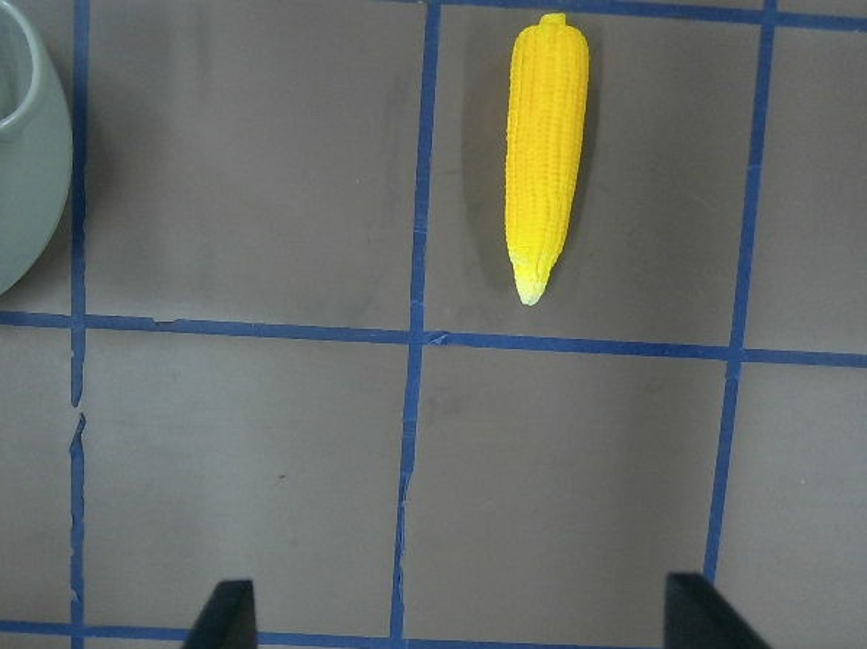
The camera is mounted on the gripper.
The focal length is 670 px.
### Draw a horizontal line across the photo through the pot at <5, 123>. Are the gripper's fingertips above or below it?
The gripper's fingertips appear below the pot at <5, 123> in the photo.

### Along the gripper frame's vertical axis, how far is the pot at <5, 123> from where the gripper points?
The gripper's vertical error to the pot at <5, 123>, expressed in its own frame, is 155 mm up.

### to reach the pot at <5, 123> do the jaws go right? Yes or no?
no

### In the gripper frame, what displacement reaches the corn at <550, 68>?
It's 77 mm right, 208 mm up and 293 mm forward in the gripper's frame.

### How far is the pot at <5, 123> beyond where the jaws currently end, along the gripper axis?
About 204 mm along the axis.

